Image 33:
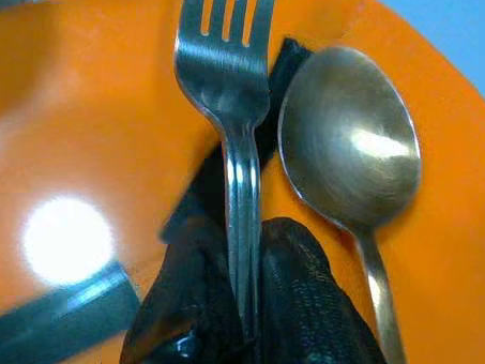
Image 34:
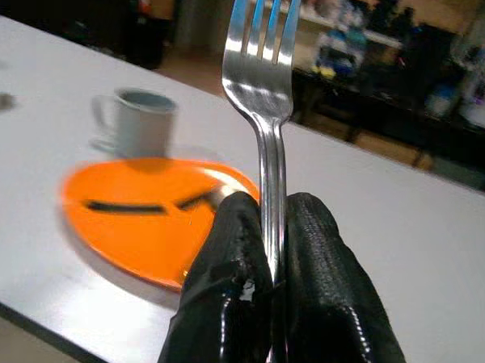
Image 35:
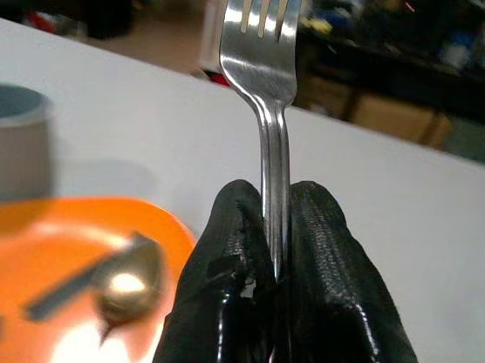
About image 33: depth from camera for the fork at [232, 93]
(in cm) 10.8 cm.
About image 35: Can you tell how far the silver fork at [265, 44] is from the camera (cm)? 12.2 cm.
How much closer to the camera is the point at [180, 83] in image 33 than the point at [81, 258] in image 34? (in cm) 15.4 cm.
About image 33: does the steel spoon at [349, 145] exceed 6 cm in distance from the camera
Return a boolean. True
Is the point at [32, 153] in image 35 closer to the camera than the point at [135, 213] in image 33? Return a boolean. False
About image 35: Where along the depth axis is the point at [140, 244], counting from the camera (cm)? 24.6 cm.
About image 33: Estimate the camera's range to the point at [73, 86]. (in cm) 12.4 cm.
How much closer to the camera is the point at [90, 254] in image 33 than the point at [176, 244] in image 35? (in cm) 14.5 cm.
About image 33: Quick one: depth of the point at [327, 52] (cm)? 13.3 cm.
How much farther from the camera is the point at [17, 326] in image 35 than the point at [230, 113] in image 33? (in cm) 8.9 cm.
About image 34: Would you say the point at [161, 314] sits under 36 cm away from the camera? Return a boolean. True
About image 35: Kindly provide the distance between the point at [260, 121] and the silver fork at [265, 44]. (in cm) 3.2 cm.
